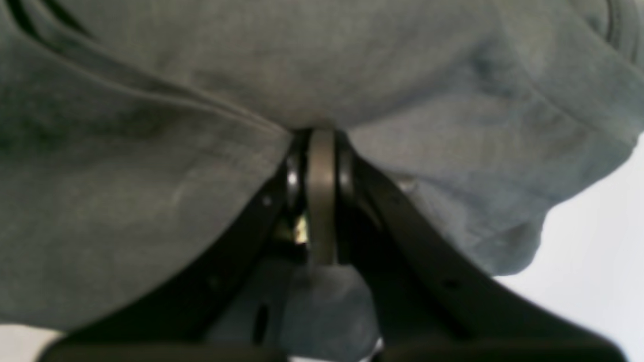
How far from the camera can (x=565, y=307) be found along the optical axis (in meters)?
0.242

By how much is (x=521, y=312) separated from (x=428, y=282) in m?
0.015

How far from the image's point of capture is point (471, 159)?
0.130 metres

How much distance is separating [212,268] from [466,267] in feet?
0.164

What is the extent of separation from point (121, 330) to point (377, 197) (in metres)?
0.060

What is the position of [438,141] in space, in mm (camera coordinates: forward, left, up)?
(126, -47, 16)

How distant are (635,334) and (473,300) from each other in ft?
1.287

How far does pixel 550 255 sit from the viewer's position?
0.659ft

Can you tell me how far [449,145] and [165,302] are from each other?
0.112 meters

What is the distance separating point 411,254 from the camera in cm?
6.5

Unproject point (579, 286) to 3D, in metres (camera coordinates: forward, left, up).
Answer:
(0.231, -0.190, -0.078)

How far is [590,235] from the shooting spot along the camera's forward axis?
0.202 metres

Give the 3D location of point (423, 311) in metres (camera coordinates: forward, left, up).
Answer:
(0.061, -0.019, -0.025)

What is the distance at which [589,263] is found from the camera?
0.220m

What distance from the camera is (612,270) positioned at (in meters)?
0.233

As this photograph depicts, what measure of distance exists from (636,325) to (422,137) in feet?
1.126

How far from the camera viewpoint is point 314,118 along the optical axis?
0.370 feet

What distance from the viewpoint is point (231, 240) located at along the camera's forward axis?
7.0cm
